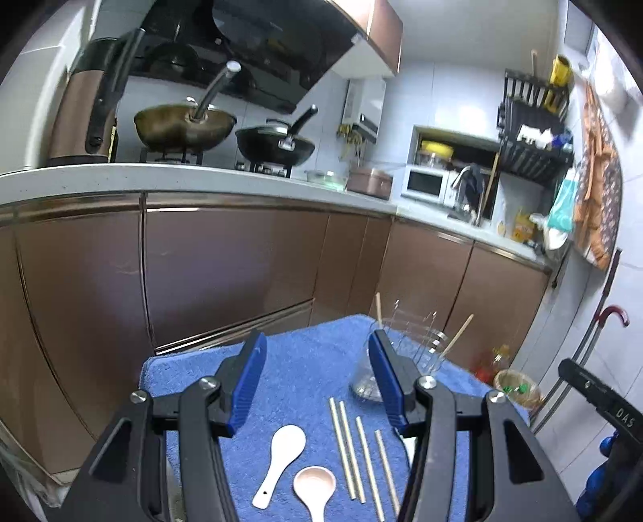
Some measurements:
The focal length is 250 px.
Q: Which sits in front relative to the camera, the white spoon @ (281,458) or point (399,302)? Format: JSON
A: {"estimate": "white spoon @ (281,458)"}
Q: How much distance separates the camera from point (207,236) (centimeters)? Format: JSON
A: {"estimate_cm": 46.6}
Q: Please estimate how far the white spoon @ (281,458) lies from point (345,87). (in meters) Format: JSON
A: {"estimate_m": 1.894}
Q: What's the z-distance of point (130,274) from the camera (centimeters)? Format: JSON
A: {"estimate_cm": 35.0}
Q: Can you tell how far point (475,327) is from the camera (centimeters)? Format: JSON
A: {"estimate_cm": 103.9}
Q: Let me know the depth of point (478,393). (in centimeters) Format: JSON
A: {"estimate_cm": 41.9}
